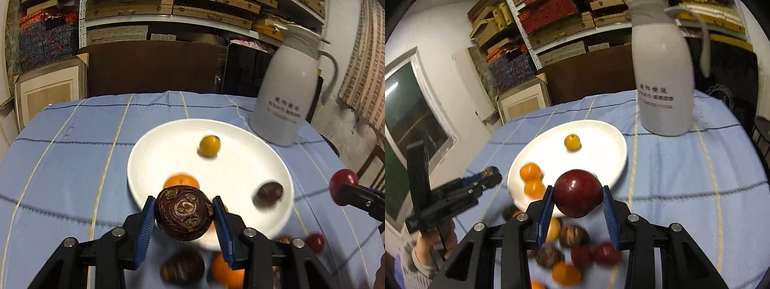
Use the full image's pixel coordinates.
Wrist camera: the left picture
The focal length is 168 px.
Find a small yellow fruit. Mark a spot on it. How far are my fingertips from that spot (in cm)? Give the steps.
Where the fingertips would meet: at (183, 203), depth ≈ 13.1 cm
Small yellow fruit: at (209, 145), depth ≈ 27.7 cm
Forward = object depth − fingertip depth = 27.7 − 13.1 = 14.6 cm
Right of the fingertips ≈ 4.4 cm
Down from the fingertips ≈ -5.7 cm
Total distance = √(forward² + right² + down²) = √(14.6² + 4.4² + (-5.7)²) = 16.3 cm
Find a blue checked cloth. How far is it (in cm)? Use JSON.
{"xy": [63, 170], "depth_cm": 23.8}
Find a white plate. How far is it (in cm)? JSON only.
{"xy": [158, 146], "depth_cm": 28.4}
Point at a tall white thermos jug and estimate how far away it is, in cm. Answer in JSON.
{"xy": [285, 94], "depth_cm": 29.5}
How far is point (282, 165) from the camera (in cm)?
25.8
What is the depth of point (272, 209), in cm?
21.3
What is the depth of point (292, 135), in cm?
34.8
